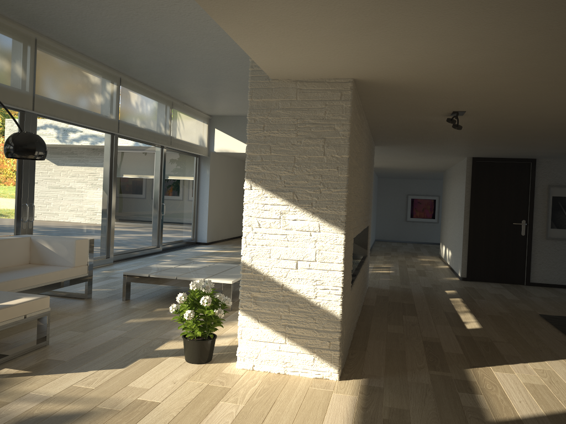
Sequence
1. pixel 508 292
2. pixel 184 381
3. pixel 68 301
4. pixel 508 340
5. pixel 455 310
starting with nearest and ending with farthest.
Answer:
pixel 184 381, pixel 508 340, pixel 68 301, pixel 455 310, pixel 508 292

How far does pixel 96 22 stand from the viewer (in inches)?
217

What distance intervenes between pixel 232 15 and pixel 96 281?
4.98m

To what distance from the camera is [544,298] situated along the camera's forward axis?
6464 mm

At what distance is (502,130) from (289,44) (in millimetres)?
3242

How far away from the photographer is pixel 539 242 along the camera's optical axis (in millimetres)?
7489

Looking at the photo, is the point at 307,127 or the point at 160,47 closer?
the point at 307,127

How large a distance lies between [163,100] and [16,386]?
7103 millimetres

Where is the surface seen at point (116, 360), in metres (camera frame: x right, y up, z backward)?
(-1.15, -1.06, -3.37)

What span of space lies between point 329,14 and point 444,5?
1.53 feet

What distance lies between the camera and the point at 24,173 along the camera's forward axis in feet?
19.3

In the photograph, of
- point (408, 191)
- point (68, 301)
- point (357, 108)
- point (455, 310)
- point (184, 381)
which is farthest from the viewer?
point (408, 191)

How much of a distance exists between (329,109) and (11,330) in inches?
121

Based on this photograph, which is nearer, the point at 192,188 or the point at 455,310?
the point at 455,310

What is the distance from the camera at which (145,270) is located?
5.43 meters

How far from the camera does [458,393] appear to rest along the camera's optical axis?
10.0 ft

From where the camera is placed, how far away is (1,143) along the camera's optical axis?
558cm

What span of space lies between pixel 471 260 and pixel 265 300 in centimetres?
538

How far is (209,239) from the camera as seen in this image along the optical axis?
1170 cm

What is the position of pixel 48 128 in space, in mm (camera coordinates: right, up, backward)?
(-3020, 999, -6323)

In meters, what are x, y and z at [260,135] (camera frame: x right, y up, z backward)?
(-0.15, 0.47, -3.28)

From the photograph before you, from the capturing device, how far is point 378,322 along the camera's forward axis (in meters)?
4.79

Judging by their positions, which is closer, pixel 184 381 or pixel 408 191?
pixel 184 381
